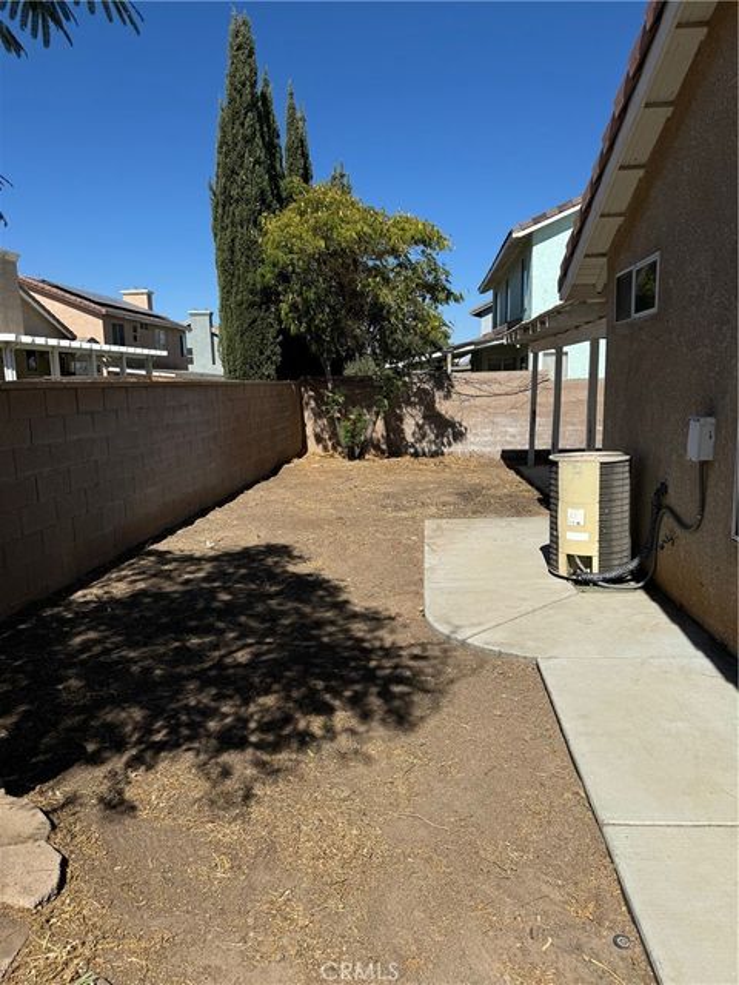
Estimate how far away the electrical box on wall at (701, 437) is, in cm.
458.2
